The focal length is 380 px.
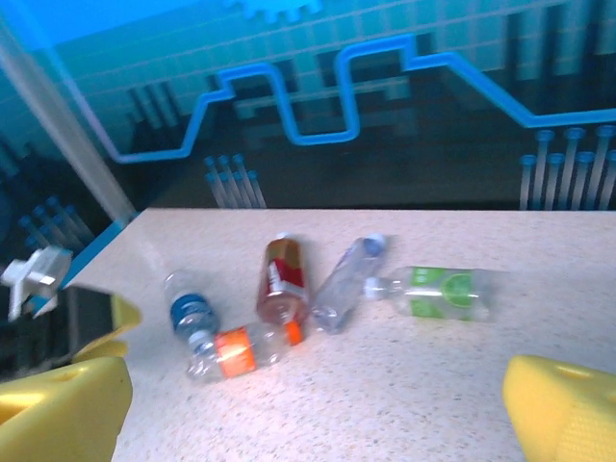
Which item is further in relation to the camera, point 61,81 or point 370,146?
point 61,81

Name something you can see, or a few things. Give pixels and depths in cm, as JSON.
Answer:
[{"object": "red-label bottle", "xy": [283, 278], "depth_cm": 52.9}, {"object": "orange-label bottle", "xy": [240, 348], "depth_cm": 48.4}, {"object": "green-label bottle", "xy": [448, 291], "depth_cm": 46.2}, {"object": "blue-label bottle", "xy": [185, 313], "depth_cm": 54.3}, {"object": "slim blue-cap bottle", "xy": [345, 284], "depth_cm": 52.5}]

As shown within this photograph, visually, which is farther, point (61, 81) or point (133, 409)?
point (61, 81)

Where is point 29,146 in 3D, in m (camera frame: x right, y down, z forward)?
(-0.605, -0.190, 0.805)

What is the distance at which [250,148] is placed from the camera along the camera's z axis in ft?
2.43

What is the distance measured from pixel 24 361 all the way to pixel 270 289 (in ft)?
0.92

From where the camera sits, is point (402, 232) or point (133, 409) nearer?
point (133, 409)

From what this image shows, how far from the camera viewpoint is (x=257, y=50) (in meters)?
0.61

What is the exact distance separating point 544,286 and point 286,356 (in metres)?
0.36

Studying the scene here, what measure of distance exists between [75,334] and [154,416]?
24.2cm

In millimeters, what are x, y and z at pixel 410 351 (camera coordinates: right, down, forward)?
(127, 147, 473)

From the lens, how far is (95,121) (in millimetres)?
838

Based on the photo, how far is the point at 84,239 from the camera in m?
0.92

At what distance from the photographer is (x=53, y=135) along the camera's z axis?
0.84 m

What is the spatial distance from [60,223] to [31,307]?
62.9cm

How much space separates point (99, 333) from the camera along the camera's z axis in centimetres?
32.3

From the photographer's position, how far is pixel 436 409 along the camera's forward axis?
0.41 metres

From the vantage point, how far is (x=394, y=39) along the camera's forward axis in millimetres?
533
